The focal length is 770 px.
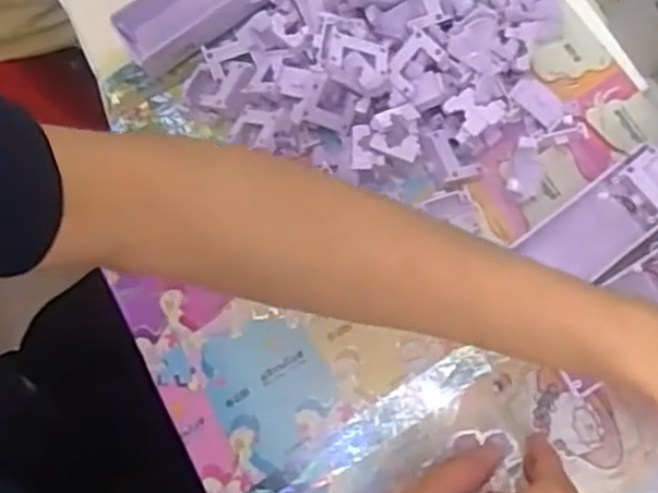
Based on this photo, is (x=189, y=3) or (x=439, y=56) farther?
(x=189, y=3)

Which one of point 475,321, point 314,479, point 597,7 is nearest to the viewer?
point 475,321

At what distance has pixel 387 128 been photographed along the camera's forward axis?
1.431 ft

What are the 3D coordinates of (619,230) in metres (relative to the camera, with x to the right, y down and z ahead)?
(0.169, -0.009, 0.427)

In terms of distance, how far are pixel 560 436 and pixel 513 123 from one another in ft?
0.60

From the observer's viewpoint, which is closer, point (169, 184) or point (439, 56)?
point (169, 184)

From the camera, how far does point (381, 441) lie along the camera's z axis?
426mm

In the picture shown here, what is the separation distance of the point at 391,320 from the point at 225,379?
14.9 cm

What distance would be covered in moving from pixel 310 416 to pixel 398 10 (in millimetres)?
248

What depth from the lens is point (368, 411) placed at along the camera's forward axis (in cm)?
43.1

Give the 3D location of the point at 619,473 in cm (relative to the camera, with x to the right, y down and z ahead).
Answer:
(15.5, 12.0, 40.2)

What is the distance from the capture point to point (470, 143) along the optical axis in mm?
456

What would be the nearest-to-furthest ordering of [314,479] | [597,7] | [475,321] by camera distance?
1. [475,321]
2. [314,479]
3. [597,7]

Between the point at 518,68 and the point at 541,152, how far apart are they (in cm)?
5.3

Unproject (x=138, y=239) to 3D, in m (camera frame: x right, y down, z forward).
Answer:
(-0.073, -0.004, 0.315)

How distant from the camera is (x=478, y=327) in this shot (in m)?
0.32

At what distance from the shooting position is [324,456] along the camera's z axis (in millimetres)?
429

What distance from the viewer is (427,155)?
45.6 cm

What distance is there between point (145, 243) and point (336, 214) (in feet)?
0.25

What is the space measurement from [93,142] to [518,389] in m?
0.25

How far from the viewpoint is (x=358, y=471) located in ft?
1.39

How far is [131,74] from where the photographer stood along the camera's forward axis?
520 millimetres

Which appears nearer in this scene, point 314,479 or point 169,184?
point 169,184
